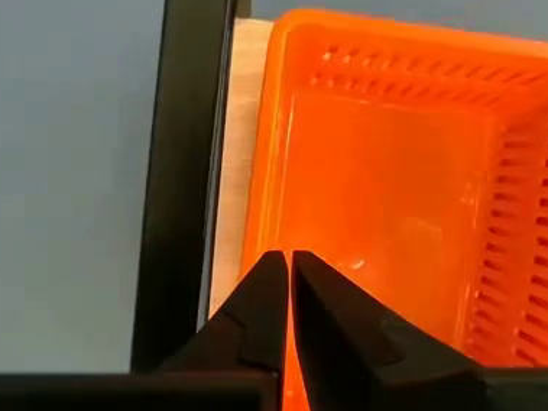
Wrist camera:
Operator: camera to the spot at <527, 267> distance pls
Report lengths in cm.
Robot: 19.5 centimetres
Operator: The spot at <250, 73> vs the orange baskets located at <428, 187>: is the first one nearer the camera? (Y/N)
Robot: Y
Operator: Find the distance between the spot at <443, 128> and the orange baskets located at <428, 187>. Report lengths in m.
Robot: 0.028 metres
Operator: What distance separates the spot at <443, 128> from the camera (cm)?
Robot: 22.3 centimetres
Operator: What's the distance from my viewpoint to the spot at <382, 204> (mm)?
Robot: 225 millimetres
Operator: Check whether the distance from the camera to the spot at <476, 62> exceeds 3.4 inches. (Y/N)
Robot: Y
